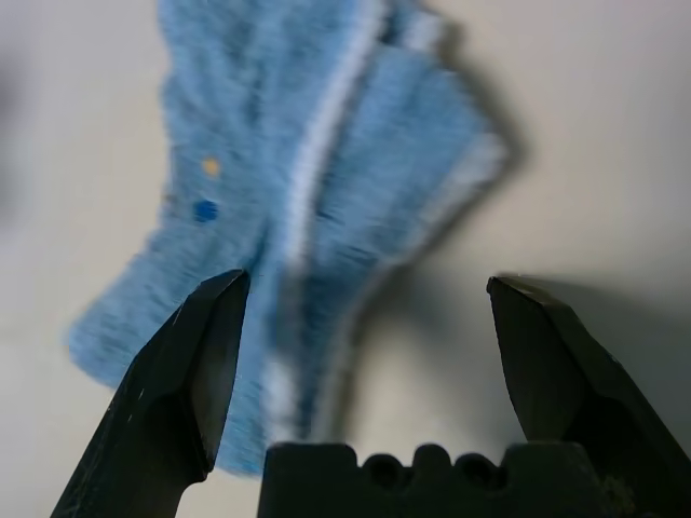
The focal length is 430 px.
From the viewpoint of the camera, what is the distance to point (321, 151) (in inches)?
4.95

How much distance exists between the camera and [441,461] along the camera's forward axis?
0.203ft

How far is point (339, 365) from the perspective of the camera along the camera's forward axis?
5.36 inches

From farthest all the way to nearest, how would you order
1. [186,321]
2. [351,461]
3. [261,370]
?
[261,370], [186,321], [351,461]

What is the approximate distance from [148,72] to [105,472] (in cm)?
16.7

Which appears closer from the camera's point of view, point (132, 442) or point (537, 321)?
point (132, 442)

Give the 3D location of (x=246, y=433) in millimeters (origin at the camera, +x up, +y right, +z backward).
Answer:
(-59, -31, -143)

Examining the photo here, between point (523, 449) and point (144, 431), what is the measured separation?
60mm

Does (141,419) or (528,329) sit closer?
(141,419)

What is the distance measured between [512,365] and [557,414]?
0.020m

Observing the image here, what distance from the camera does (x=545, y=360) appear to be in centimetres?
9.1

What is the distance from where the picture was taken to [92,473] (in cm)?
6.2

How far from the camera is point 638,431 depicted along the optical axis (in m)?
0.069

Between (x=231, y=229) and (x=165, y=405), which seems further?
(x=231, y=229)

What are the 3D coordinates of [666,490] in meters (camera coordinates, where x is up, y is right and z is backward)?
(-0.035, 0.050, -0.064)

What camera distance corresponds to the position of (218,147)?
5.95 inches

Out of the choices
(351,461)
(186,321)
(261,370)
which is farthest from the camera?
(261,370)

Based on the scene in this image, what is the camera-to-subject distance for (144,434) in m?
0.070

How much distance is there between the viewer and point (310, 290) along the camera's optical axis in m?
0.129

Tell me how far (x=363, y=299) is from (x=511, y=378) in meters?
0.046

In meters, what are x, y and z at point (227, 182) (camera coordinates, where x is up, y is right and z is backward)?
(0.027, -0.039, -0.149)

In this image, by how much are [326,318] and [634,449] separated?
0.081 metres

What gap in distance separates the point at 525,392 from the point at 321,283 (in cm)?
6.2
